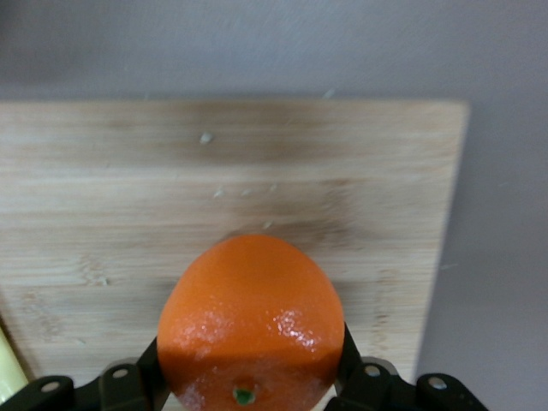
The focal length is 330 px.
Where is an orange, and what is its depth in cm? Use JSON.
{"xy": [252, 325], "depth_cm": 10.9}
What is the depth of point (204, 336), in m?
0.109
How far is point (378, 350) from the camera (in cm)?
19.4
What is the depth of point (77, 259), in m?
0.164
